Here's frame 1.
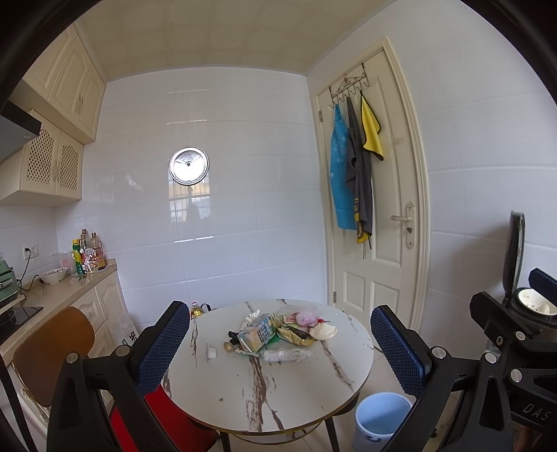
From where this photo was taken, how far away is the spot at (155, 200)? Approx. 123.0 cm
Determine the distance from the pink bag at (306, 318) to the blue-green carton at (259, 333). Approx. 14.7 cm
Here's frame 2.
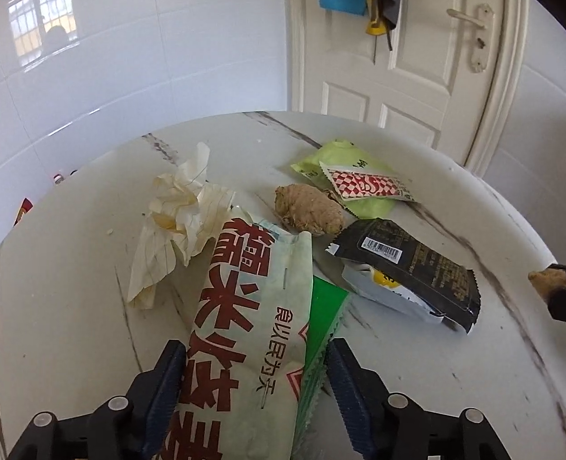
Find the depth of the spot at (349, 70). Approx. 96.2 cm
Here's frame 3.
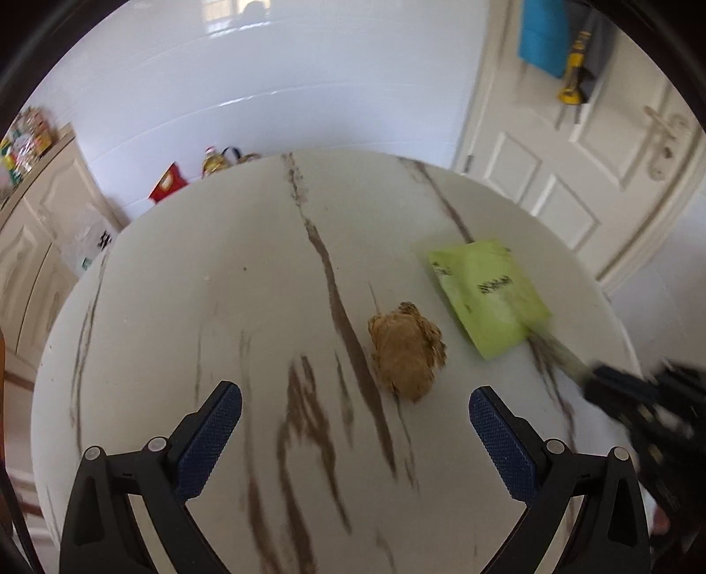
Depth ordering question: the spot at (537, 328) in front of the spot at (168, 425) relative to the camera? No
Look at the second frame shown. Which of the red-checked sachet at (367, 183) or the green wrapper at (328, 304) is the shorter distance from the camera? The green wrapper
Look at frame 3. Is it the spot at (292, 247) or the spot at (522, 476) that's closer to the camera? The spot at (522, 476)
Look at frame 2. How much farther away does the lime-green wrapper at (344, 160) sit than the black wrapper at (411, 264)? Approx. 9.1 cm
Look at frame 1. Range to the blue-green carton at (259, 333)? Approx. 46.4 cm
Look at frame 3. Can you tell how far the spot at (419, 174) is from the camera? Approx. 25.5 cm
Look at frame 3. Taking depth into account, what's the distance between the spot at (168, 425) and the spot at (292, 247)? Approx. 14.5 cm
